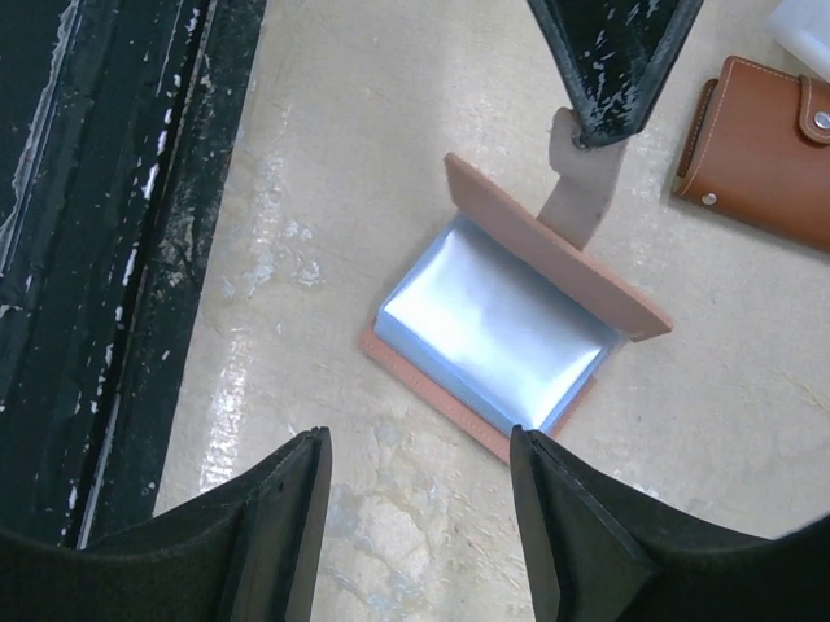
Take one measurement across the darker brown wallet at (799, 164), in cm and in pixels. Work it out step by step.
Real size ≈ 8.0 cm
Endpoints: (775, 232), (828, 84)
Size in the image = √((828 − 775)² + (232 − 84)²) = 157 px
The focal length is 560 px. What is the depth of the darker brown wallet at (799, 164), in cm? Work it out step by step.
Distance from the camera = focal length × real size / size in the image = 560 × 8.0 / 157 = 28.5 cm
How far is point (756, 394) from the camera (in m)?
0.28
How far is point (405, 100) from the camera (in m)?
0.30
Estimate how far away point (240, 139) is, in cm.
29.6
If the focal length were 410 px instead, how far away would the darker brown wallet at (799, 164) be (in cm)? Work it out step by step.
Distance from the camera = focal length × real size / size in the image = 410 × 8.0 / 157 = 20.9 cm
